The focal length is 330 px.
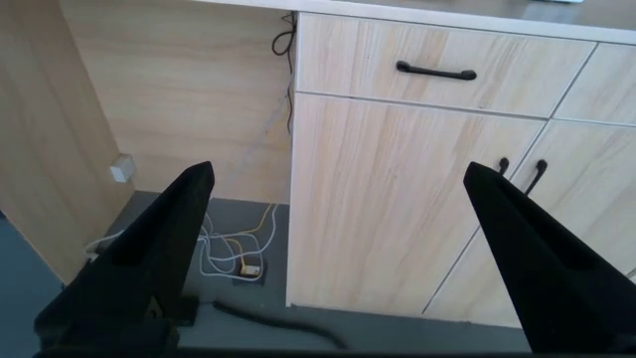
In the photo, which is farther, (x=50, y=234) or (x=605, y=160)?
(x=50, y=234)

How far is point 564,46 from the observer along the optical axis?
464 millimetres

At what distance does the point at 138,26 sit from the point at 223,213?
2.288 feet

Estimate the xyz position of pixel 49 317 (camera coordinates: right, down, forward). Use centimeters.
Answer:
(-5.3, 2.7, 6.4)

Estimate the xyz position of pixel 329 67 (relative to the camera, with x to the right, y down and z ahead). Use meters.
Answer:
(0.022, -0.185, 0.507)

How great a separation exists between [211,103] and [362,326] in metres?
0.878

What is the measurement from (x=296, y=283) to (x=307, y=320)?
0.182 metres

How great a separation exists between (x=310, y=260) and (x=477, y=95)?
0.552 meters

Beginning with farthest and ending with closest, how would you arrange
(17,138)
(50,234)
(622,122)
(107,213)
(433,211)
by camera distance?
(107,213)
(50,234)
(17,138)
(433,211)
(622,122)

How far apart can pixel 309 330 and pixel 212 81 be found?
0.848 metres

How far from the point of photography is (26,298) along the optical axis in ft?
3.342

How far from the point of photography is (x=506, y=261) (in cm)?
10.1

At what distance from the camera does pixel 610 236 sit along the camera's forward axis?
710mm

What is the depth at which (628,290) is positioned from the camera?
7.2 centimetres

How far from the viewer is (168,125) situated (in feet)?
3.774

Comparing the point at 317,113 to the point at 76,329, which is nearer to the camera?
the point at 76,329

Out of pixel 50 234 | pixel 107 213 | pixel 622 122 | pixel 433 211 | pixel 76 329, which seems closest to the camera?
pixel 76 329

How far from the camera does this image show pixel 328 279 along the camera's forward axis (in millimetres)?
910

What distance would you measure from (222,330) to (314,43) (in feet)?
3.008

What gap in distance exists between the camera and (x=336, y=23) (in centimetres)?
46.4

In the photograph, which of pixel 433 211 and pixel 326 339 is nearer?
pixel 433 211

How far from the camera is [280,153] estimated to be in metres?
1.199

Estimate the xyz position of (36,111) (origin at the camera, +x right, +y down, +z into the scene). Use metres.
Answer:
(-0.736, -0.193, 0.842)
